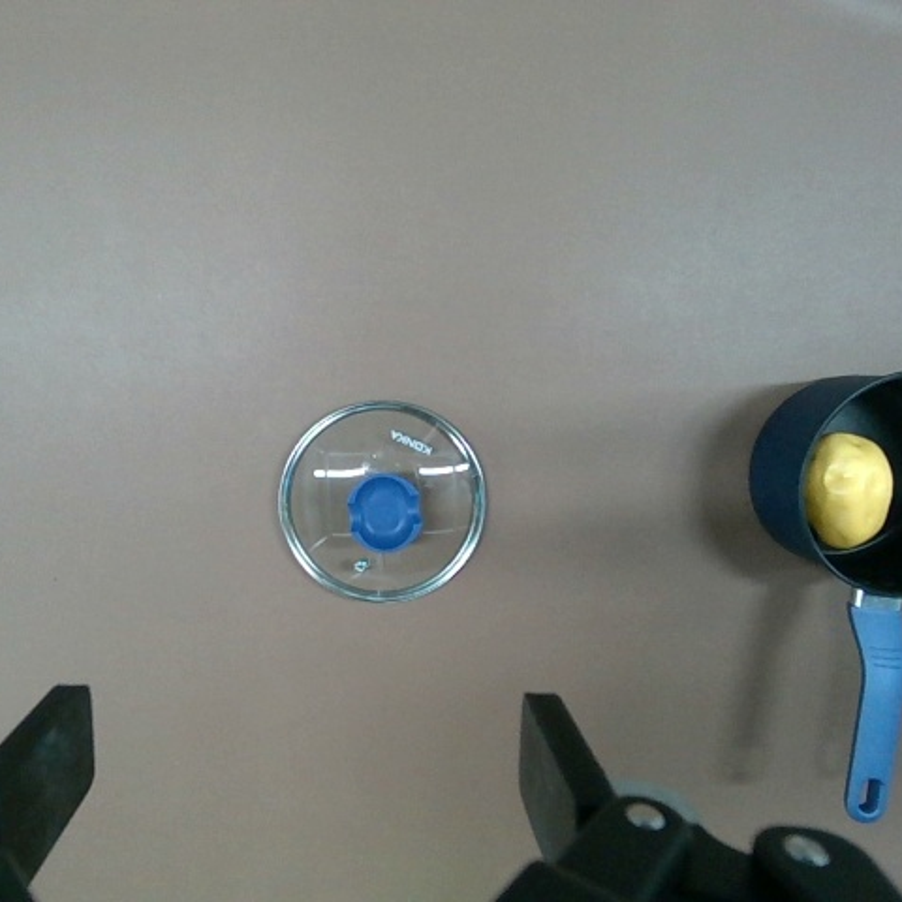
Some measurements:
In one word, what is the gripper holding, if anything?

Nothing

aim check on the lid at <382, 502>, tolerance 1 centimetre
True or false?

false

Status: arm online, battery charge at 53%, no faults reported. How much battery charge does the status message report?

53%

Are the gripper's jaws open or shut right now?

The gripper is open, with its two jaws spread well apart.

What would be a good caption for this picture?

A clear lid with a blue knob rests on a plain surface near a dark pot holding something yellow.

